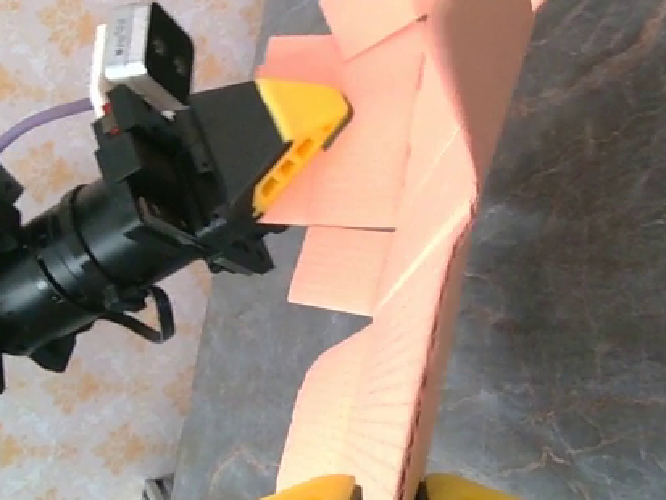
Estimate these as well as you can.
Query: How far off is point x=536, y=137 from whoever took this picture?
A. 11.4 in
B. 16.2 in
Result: A.
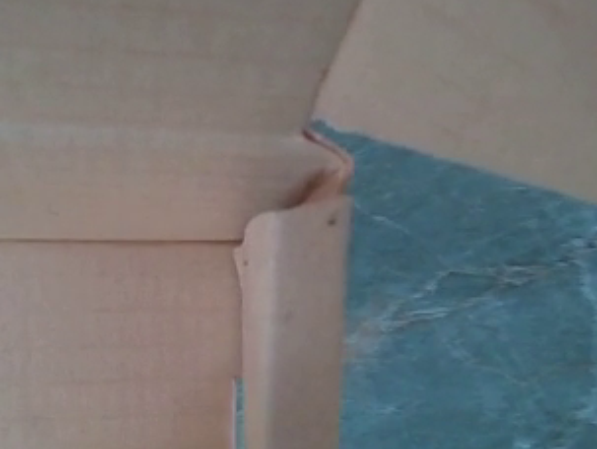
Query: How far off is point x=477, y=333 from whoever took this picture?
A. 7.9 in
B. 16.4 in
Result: A.
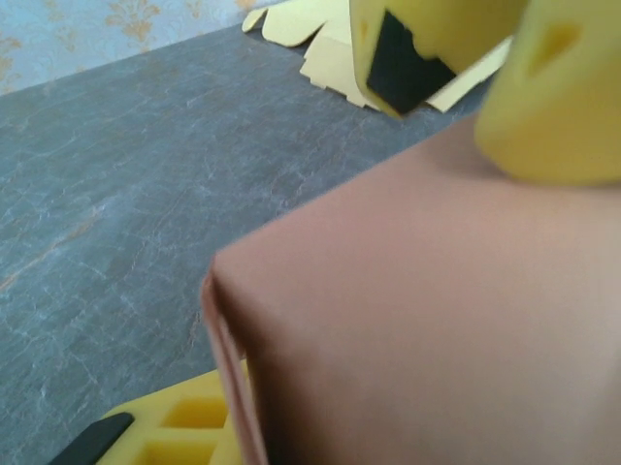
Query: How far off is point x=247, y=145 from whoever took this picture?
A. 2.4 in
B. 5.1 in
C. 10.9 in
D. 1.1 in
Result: C.
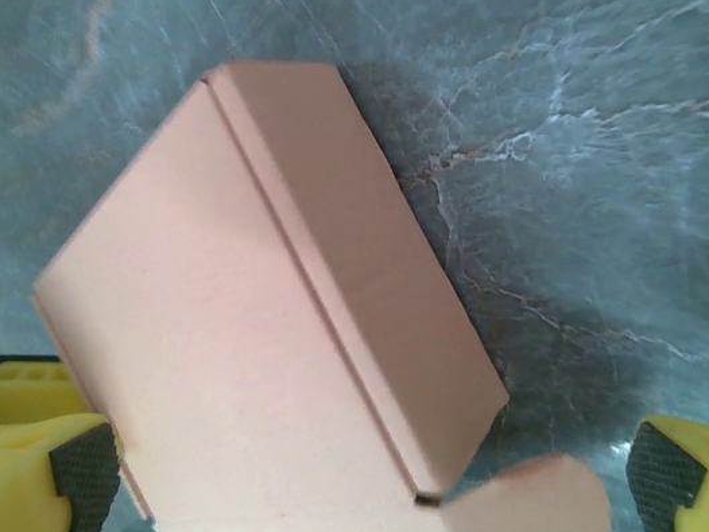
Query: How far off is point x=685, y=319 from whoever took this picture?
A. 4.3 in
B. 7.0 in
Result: A.
